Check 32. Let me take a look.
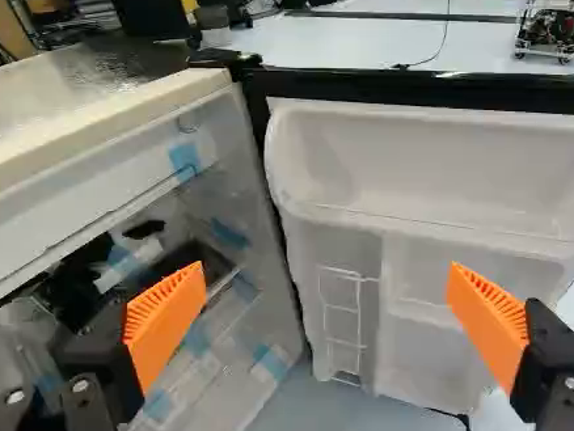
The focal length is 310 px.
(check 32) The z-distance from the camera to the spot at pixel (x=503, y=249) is 0.338 m.
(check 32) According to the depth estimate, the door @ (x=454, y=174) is 0.348 m from the camera.
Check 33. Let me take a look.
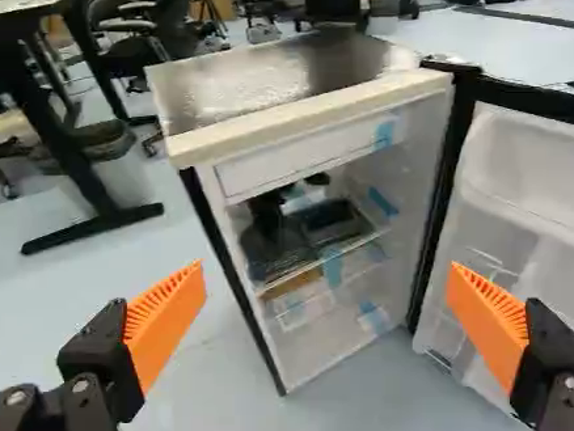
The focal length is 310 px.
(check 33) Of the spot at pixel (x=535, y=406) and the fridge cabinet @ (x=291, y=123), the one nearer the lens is the spot at pixel (x=535, y=406).
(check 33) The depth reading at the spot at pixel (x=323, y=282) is 0.825 m.
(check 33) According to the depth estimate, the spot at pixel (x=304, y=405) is 0.856 m from the camera.
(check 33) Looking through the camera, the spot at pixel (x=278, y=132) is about 0.408 m away.
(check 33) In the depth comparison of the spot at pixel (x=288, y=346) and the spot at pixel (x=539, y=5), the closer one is the spot at pixel (x=288, y=346).
